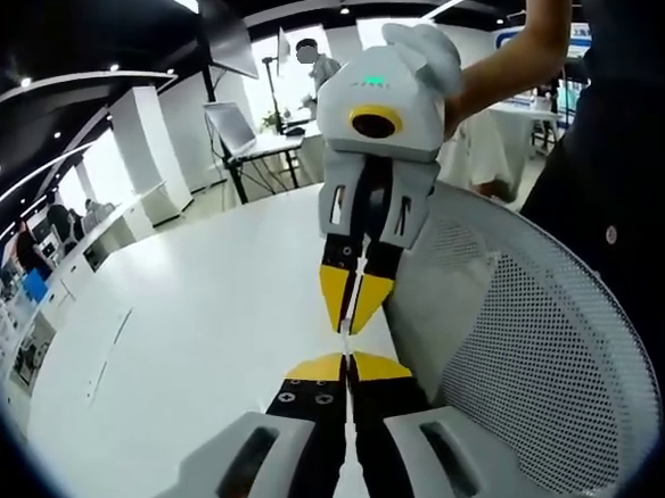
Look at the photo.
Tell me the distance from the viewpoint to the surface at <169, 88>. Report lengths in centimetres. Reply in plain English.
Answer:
Estimated at 327.1 centimetres.
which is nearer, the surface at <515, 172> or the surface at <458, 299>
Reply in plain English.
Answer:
That would be the surface at <458, 299>.
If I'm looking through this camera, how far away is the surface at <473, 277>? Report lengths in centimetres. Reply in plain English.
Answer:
19.9 centimetres or so.
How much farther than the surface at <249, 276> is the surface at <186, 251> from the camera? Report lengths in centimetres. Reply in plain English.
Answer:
The surface at <186, 251> is 16.9 centimetres farther back.
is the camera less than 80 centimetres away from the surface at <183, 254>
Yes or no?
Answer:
yes
